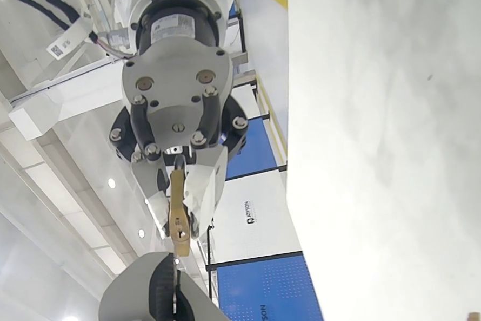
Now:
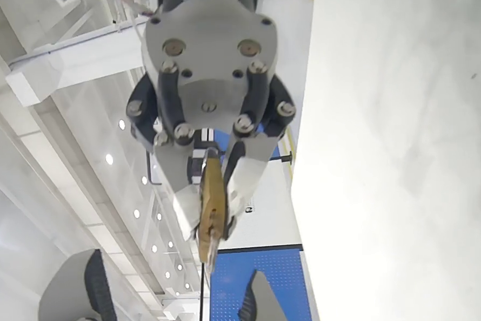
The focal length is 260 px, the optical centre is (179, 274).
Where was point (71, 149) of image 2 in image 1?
[74, 177]
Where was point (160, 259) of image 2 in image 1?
hidden
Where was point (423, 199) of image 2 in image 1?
[397, 192]
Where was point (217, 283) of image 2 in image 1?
[226, 295]
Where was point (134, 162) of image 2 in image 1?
[136, 184]
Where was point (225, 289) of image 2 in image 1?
[235, 301]
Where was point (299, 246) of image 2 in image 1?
[301, 253]
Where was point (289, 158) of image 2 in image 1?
[285, 168]
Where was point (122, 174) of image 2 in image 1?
[125, 196]
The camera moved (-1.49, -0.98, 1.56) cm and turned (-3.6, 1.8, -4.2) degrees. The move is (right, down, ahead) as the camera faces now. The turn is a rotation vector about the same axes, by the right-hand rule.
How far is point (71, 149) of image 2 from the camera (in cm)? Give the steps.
Match in image 1: (74, 177)
Lens distortion: small
Corrected for the turn = (74, 177) rotated by (3.6, -1.8, 4.2) degrees = (70, 148)
Disparity in x = 70 - 71 = -1 px, too small to triangulate
Estimated depth ≈ 450.2 cm
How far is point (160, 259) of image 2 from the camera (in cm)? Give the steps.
Match in image 1: hidden, so can't triangulate
Estimated depth ≈ 682.2 cm
